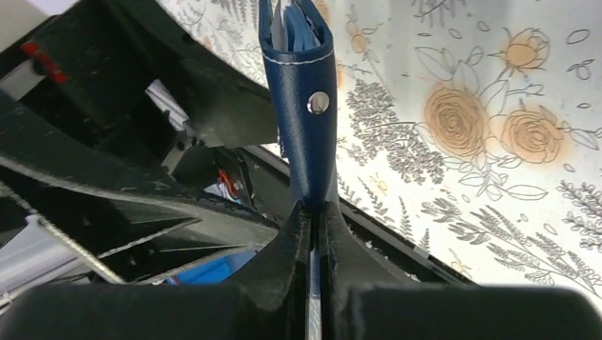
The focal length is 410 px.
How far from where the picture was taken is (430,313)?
0.032 meters

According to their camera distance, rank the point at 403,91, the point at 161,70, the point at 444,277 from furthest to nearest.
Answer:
the point at 444,277 → the point at 403,91 → the point at 161,70

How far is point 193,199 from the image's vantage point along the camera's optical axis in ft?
0.530

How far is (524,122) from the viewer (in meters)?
0.180

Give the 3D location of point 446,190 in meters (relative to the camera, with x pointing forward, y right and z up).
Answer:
(0.242, 0.087, -0.012)

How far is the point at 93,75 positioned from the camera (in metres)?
0.187

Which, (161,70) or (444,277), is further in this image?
(444,277)

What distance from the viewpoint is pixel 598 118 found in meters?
0.154

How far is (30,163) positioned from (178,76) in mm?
86

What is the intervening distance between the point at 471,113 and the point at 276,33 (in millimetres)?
127

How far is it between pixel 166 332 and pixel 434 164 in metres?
0.228

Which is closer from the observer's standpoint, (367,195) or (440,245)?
(440,245)

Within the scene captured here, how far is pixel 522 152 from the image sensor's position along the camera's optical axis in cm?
18.9

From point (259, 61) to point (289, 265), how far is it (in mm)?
309

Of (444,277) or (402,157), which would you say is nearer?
(402,157)

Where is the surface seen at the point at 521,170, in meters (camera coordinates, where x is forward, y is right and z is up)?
(0.193, 0.106, 0.000)

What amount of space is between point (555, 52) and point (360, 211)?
215 millimetres

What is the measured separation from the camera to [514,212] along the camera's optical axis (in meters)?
0.208

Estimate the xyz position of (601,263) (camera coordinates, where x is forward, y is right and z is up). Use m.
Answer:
(0.179, 0.135, -0.042)

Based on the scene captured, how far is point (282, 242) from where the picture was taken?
10.1 centimetres

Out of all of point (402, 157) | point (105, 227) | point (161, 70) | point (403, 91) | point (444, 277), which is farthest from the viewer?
point (444, 277)

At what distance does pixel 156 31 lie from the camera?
0.197 metres
